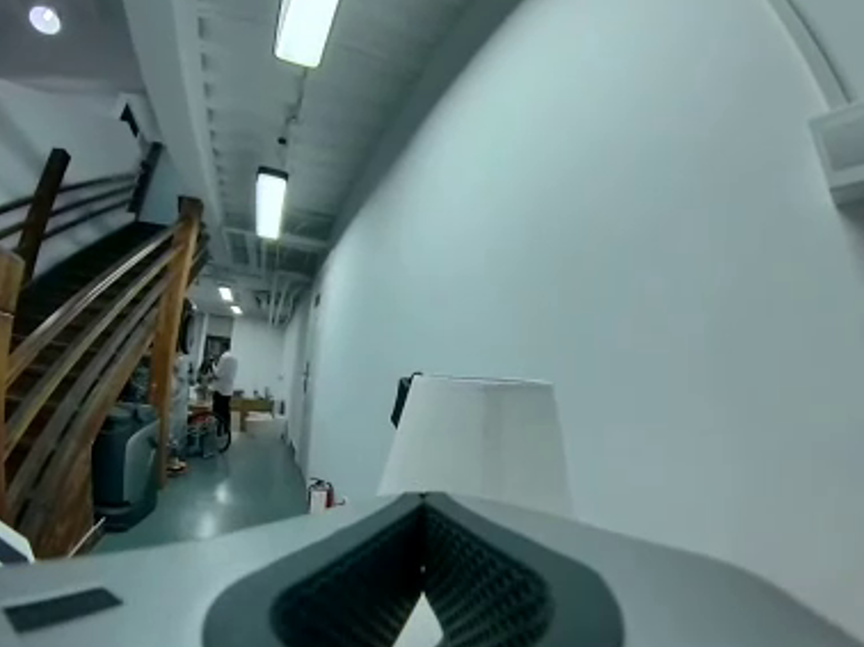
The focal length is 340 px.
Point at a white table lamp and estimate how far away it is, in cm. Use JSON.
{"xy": [472, 440], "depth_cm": 26.2}
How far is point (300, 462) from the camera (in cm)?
294.2
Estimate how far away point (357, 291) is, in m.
1.892
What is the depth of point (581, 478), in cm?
45.9
